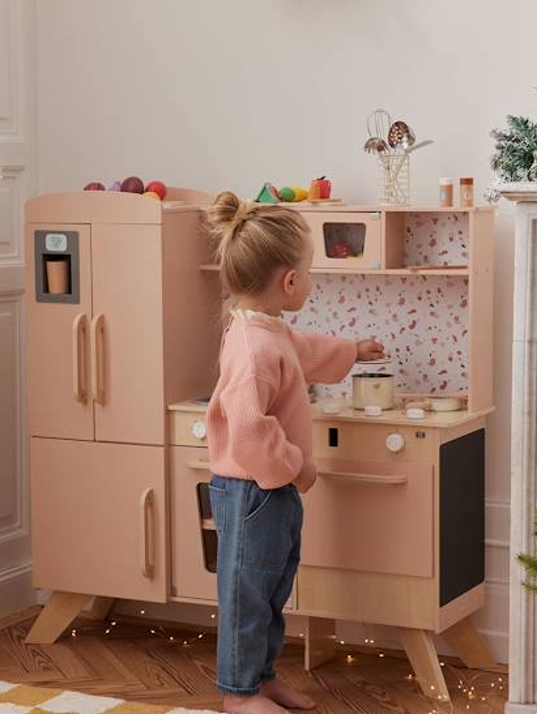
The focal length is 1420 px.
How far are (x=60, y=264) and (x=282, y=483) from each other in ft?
3.21

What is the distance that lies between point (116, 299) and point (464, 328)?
93cm

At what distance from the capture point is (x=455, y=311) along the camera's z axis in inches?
150

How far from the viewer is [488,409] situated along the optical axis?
12.1 ft

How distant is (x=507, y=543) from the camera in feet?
12.4

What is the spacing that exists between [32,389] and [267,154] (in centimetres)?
93

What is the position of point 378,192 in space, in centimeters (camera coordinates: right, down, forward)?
(30, -45, 388)

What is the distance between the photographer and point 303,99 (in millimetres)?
3951

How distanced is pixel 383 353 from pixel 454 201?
46 cm

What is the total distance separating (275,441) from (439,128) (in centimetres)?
105

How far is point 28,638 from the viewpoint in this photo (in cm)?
402

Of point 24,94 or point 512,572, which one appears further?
point 24,94

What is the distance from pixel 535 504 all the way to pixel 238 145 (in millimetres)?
1466

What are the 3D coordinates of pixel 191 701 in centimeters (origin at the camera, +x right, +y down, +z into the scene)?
(-19, 86, 353)

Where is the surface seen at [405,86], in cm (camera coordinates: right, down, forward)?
(37, -73, 382)

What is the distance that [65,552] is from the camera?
393 cm

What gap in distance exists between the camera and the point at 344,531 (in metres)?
3.58

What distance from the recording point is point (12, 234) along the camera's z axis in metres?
4.25

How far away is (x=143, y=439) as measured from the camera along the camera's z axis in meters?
3.80

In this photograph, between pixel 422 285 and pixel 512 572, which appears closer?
pixel 512 572
